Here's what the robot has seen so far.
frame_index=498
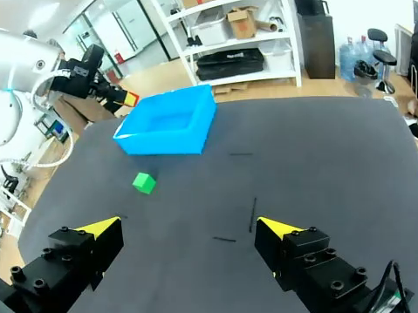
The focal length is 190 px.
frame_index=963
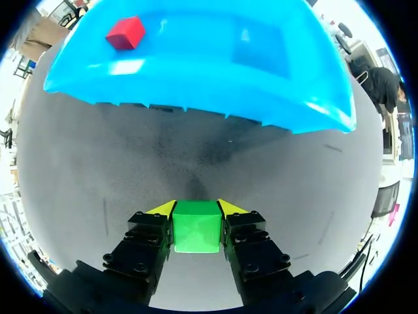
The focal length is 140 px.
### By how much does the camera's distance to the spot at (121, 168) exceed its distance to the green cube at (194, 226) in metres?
0.038 m

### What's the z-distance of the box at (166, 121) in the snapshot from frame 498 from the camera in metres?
0.509 m

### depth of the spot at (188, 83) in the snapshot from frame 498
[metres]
2.301 m

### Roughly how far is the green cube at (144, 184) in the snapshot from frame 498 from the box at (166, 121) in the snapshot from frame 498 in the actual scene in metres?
0.224 m

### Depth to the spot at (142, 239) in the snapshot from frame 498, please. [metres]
0.293 m

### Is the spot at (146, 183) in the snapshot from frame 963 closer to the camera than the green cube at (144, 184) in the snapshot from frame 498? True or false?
true

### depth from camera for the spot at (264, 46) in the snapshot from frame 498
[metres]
1.581 m

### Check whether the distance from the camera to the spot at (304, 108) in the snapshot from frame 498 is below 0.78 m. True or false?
true

